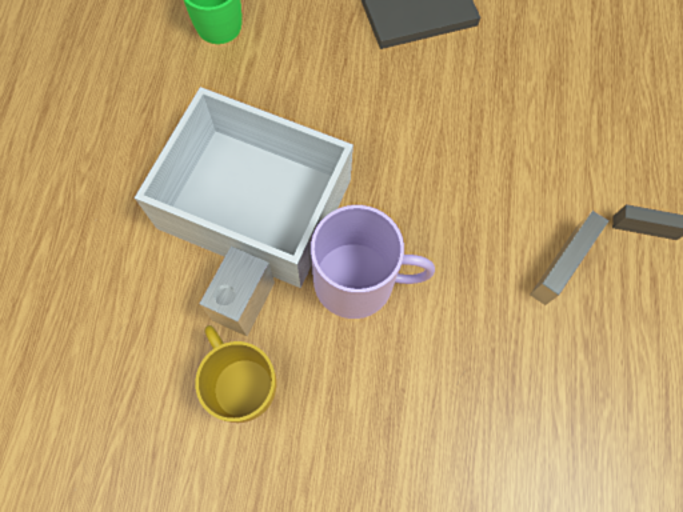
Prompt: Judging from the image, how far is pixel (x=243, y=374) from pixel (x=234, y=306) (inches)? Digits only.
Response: 3.4

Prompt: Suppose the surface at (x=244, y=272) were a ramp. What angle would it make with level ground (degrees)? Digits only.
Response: 0

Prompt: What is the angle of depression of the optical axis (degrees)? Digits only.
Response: 70

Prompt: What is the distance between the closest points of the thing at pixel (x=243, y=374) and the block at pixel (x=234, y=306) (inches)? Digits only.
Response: 0.4

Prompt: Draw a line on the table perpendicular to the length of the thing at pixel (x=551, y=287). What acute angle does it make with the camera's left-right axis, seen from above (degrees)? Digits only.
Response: 34

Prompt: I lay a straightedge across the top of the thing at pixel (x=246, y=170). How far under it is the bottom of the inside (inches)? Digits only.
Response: 3.0

